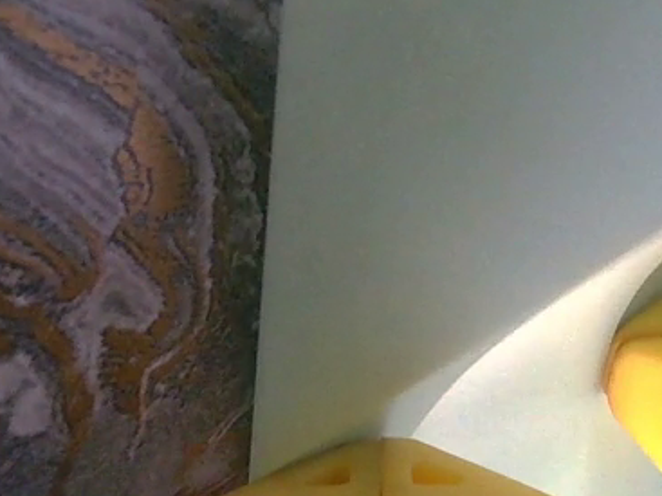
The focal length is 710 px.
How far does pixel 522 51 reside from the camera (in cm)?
8.4

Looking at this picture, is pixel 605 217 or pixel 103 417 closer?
pixel 103 417

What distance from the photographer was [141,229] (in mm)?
62

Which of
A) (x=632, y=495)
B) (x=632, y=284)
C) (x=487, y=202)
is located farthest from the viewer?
(x=632, y=495)

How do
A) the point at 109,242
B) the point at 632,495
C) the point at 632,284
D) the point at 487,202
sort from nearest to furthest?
the point at 109,242 < the point at 487,202 < the point at 632,284 < the point at 632,495

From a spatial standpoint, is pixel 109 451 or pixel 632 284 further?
pixel 632 284

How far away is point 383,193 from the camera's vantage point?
0.257ft

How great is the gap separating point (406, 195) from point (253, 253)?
0.020 meters

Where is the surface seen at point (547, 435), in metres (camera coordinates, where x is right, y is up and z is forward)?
(0.038, -0.033, 0.125)

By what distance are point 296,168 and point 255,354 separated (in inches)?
0.79

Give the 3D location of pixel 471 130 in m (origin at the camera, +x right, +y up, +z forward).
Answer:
(0.017, 0.014, 0.083)

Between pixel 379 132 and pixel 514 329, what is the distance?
0.045 meters

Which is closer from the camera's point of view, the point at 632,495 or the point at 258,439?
the point at 258,439

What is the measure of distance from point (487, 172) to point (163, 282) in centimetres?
4.4

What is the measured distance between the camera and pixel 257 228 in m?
0.070

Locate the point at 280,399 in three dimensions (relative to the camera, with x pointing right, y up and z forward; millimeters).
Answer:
(-6, -17, 80)

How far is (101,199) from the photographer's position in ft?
0.192

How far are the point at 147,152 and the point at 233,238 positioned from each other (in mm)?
13

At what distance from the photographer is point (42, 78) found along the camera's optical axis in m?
0.053

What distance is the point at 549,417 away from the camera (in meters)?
0.123

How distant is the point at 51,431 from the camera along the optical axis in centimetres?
6.3

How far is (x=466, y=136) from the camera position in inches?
3.28
